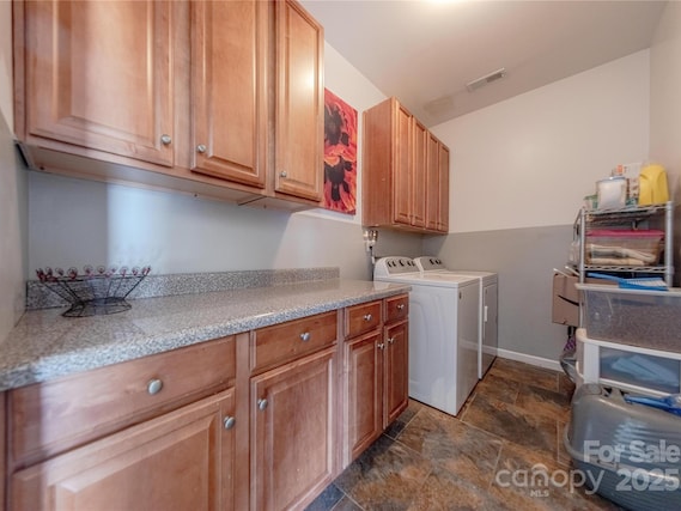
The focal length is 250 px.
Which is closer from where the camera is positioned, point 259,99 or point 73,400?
point 73,400

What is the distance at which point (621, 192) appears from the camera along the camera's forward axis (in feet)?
5.76

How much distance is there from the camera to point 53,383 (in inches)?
17.8

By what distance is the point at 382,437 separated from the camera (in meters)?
1.56

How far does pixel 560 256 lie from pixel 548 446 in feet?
5.54

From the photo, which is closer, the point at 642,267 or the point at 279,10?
the point at 279,10

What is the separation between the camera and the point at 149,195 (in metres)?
1.07

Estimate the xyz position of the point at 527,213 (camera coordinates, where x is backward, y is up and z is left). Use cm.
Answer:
(-268, 42, -185)

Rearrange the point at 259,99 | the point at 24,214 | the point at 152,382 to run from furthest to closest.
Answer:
the point at 259,99
the point at 24,214
the point at 152,382

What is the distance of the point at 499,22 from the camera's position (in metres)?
1.82

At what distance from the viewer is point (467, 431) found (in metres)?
1.65

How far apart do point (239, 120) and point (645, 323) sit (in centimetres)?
222

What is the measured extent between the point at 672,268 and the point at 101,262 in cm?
293

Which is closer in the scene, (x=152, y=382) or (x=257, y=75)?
(x=152, y=382)

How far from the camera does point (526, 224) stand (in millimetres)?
2686

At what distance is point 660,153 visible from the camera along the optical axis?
1.98m

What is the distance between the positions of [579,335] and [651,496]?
28.1 inches

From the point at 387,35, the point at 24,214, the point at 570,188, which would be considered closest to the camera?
the point at 24,214

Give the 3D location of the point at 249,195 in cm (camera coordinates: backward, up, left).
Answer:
(-121, 29, 45)

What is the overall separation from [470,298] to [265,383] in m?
1.71

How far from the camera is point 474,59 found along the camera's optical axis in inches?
85.2

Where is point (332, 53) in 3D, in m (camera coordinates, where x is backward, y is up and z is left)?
(-2.02, 1.61, 0.08)

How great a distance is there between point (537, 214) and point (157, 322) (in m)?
3.17
